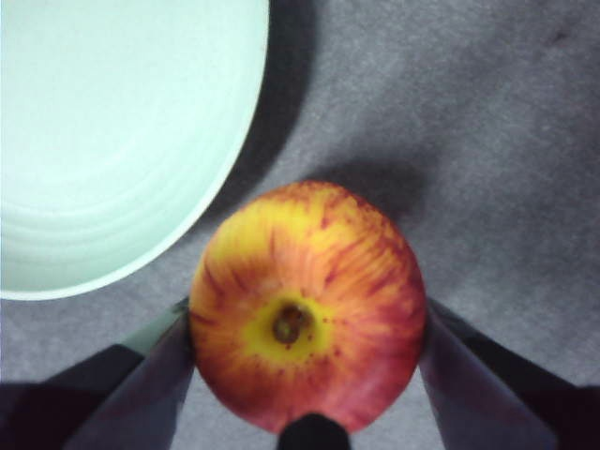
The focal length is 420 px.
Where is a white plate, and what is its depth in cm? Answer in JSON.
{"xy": [129, 96], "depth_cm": 16.4}
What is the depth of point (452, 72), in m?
0.15
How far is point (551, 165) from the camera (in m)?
0.15
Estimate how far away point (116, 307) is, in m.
0.18
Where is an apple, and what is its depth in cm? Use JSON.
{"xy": [307, 294], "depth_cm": 10.4}
